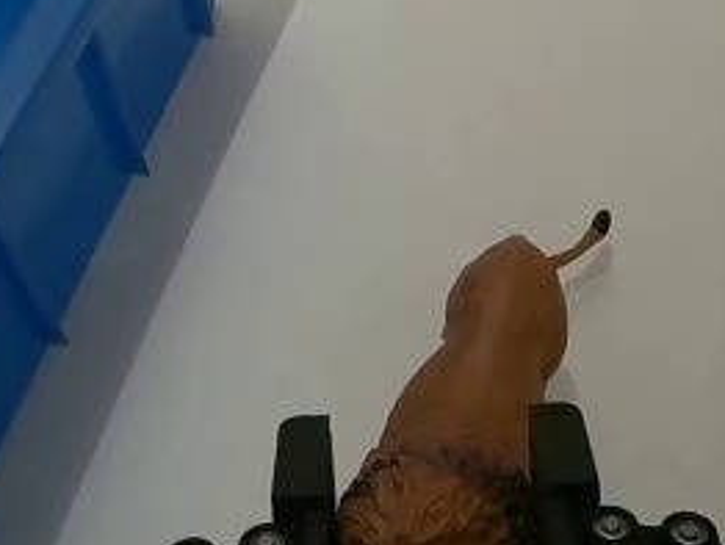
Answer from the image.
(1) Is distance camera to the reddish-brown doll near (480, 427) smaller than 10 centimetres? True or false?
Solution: false
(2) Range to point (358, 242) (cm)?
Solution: That's 26 centimetres.
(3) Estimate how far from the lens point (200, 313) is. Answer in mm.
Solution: 249 millimetres or so.
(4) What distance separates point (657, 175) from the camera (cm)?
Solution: 26 centimetres.
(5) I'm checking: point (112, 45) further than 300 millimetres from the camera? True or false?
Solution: false
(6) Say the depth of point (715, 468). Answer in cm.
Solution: It's about 23 centimetres away.
